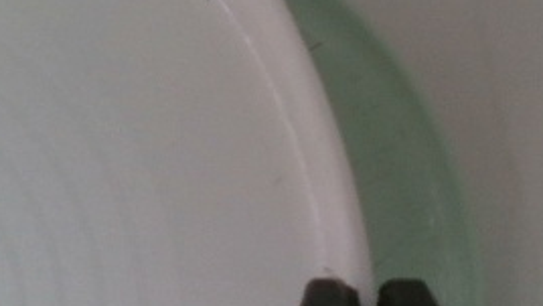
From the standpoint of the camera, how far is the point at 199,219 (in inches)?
5.66

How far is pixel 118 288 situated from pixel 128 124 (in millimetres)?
26

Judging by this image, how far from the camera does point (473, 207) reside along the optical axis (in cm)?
20.1

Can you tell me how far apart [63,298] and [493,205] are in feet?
0.318

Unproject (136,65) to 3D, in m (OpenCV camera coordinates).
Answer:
(-0.021, -0.014, 0.145)

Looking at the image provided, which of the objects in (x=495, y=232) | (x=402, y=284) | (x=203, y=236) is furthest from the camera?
(x=495, y=232)

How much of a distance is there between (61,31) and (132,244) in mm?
36

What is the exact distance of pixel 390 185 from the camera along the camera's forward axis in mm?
205

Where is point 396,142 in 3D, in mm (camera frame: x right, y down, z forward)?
(28, -2, 205)

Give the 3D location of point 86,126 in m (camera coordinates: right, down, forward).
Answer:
(-0.029, -0.004, 0.147)

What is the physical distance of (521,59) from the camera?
20.1 cm

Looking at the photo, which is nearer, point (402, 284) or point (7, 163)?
point (402, 284)

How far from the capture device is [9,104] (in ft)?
0.491

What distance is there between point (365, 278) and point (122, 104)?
2.91 inches

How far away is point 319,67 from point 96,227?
3.22 inches

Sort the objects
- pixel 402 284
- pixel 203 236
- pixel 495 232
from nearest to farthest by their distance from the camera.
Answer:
pixel 402 284, pixel 203 236, pixel 495 232

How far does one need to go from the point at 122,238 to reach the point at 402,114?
3.23 inches

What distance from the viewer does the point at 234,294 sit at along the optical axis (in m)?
0.144

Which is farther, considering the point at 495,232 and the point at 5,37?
the point at 495,232

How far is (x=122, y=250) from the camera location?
0.146m

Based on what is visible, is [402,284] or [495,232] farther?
[495,232]

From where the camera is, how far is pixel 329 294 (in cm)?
11.2

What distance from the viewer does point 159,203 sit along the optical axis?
145mm
